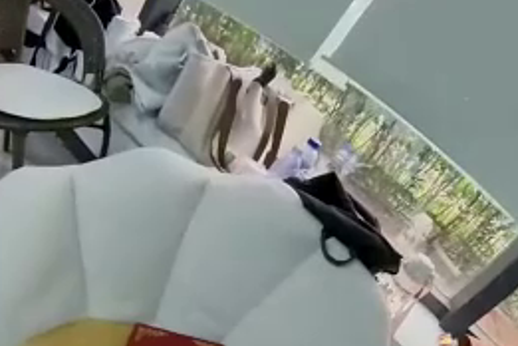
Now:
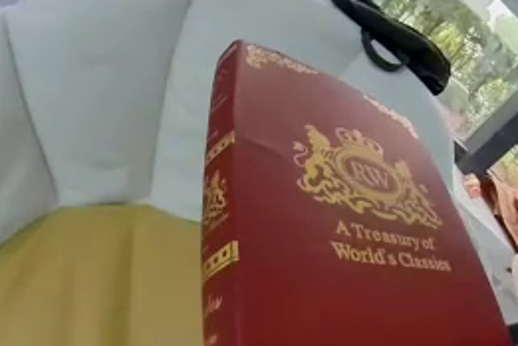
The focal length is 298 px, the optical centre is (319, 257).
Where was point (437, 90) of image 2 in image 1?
[389, 274]
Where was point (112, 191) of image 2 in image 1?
[126, 315]
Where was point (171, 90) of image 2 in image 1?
[180, 255]
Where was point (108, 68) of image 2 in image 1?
[137, 234]
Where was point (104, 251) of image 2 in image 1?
out of view
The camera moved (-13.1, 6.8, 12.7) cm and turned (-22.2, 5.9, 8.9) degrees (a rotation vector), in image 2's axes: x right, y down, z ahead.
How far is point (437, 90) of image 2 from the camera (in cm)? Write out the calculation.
Match in image 1: (389, 274)
Lens distortion: too large to triangulate
Estimated depth ≈ 44.4 cm
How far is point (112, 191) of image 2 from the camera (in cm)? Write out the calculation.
Match in image 1: (126, 315)
Lens distortion: too large to triangulate
Estimated depth ≈ 35.9 cm
